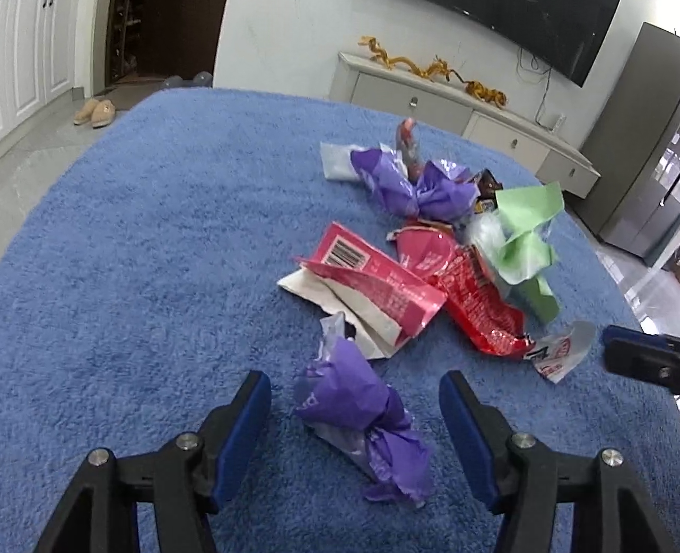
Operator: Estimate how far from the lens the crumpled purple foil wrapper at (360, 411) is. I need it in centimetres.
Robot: 10.1 centimetres
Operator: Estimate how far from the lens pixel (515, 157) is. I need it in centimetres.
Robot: 155.7 centimetres
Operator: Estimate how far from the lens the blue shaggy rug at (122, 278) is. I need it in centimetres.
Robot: 14.8 centimetres
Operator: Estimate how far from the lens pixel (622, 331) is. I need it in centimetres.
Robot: 16.0 centimetres
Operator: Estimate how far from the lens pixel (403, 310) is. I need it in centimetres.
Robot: 14.3 centimetres
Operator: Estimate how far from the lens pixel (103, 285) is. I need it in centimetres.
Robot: 14.1 centimetres
